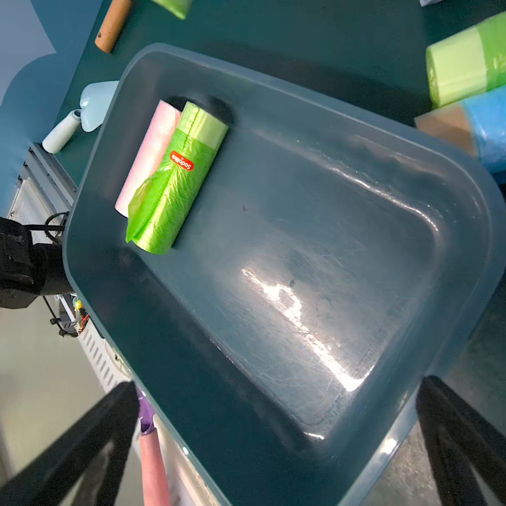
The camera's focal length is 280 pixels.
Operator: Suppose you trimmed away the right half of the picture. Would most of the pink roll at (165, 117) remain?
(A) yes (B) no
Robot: A
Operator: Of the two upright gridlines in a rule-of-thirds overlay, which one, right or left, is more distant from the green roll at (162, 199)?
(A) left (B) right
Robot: B
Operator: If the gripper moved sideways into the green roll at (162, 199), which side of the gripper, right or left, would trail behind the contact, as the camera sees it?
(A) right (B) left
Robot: A
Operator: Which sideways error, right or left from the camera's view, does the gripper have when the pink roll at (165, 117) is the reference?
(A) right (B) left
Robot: A
